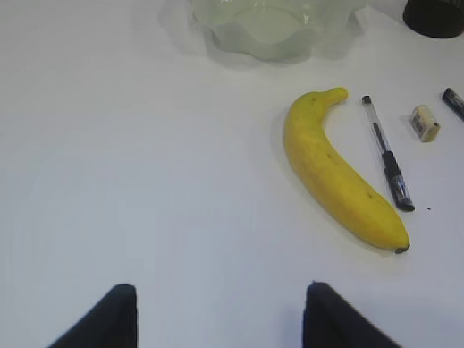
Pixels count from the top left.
sideways alignment to the pen at [403, 202] (centimetres; positive means right) ... +17
the banana at [333, 182] from gripper fingertips (centimetres) ... 28
axial distance tip to the pen at [403, 202] (centimetres) ... 27
